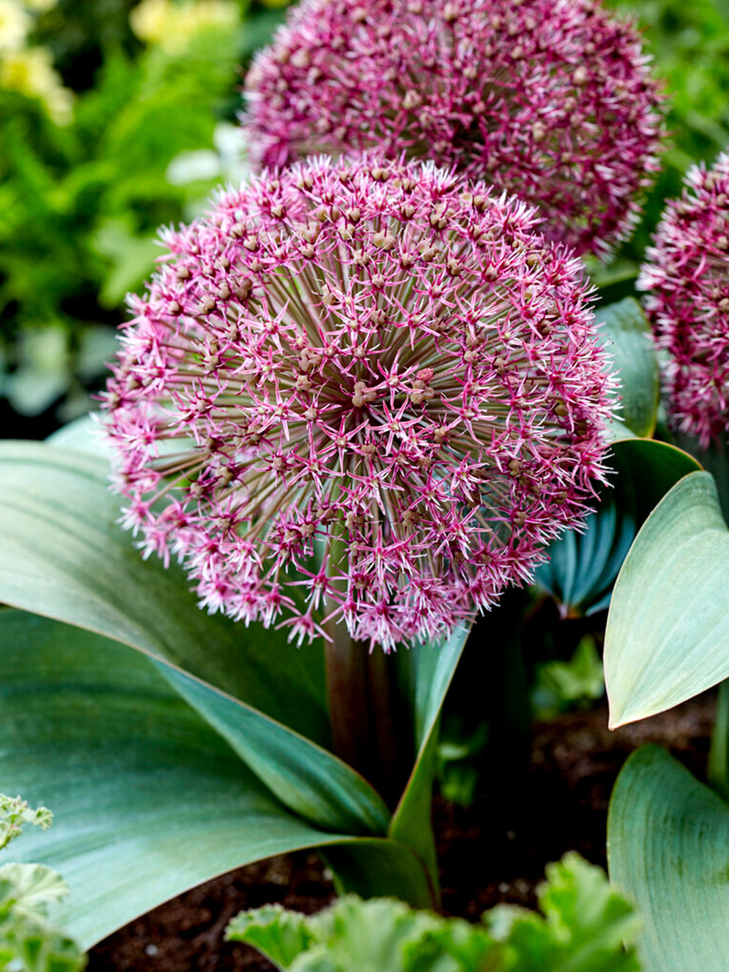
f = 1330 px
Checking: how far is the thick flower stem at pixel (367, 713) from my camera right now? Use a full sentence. The thick flower stem at pixel (367, 713) sits 12.1 inches from the camera.
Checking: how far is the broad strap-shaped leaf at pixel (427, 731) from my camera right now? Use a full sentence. The broad strap-shaped leaf at pixel (427, 731) sits 11.0 inches from the camera.
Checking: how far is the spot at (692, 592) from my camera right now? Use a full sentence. The spot at (692, 592) sits 9.9 inches from the camera.
